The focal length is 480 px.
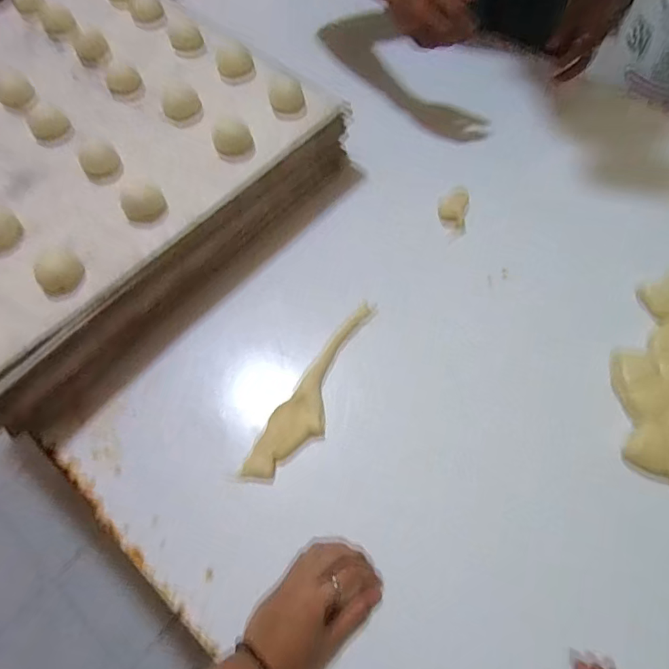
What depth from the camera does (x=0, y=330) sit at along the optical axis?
51.5 centimetres

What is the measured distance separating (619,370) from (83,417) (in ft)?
2.171

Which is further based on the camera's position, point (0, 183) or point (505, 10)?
point (505, 10)

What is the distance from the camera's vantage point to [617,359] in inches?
23.97

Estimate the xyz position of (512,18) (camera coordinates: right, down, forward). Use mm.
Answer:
(348, -616, 944)

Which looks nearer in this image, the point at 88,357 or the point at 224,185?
the point at 88,357

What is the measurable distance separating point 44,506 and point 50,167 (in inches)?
17.08

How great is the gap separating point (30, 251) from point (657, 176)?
0.901 metres

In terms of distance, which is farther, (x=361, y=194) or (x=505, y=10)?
(x=505, y=10)

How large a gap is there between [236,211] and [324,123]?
177mm

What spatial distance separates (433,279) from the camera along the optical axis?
2.320ft

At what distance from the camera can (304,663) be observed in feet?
1.518

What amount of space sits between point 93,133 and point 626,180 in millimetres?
800

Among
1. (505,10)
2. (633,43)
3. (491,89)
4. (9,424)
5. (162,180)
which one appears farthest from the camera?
(633,43)

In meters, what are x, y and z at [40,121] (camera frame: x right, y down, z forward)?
(-0.408, -0.296, 0.671)

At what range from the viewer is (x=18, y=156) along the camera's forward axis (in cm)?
65.0

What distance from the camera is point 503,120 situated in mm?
831

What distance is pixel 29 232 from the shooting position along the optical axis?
23.21 inches

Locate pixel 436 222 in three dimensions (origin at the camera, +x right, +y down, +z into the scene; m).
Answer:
(0.154, -0.167, 0.725)

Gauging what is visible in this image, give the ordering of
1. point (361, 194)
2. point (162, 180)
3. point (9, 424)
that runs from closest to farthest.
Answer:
point (9, 424) < point (162, 180) < point (361, 194)

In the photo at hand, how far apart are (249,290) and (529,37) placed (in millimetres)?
785

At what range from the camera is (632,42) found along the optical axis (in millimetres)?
1812

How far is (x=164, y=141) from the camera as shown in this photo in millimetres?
655
